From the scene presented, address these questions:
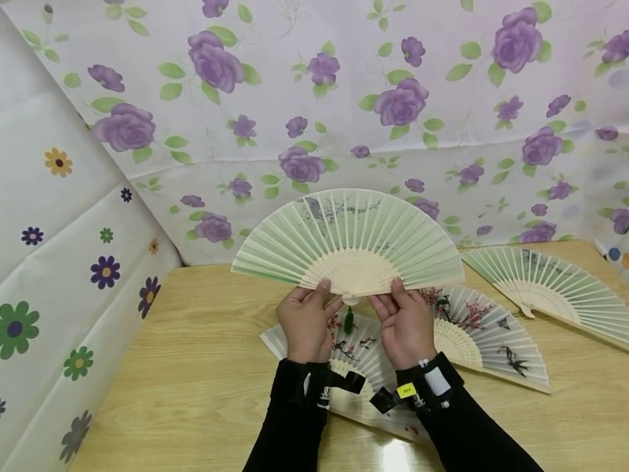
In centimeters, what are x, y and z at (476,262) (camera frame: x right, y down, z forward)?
(36.3, 6.6, 68.5)

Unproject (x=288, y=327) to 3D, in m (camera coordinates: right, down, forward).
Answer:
(-0.036, 0.144, 0.463)

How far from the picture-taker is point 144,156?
0.591 metres

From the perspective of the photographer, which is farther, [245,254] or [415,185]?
[415,185]

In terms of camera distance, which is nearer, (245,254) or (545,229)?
(245,254)

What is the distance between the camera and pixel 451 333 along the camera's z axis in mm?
563

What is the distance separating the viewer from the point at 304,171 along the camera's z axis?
2.040 feet

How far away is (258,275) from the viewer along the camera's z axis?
50.5cm

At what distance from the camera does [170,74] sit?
1.705ft

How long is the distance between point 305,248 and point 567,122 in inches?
21.01

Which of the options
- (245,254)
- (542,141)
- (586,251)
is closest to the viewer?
(245,254)

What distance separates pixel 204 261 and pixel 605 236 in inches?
35.74

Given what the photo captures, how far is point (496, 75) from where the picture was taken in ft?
1.544

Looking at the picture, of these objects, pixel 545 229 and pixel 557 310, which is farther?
pixel 545 229

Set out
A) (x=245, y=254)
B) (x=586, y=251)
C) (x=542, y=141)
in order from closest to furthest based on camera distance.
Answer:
(x=245, y=254)
(x=542, y=141)
(x=586, y=251)

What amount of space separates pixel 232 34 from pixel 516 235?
27.58 inches

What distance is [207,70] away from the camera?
0.516 m

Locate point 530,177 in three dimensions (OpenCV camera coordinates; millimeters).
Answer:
(434, -132, 600)

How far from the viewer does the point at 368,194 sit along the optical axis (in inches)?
20.26

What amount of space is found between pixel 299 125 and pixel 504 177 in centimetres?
41.2

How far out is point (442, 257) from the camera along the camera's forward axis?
514 millimetres

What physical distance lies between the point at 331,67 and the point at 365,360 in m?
0.530

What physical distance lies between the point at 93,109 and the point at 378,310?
1.766ft
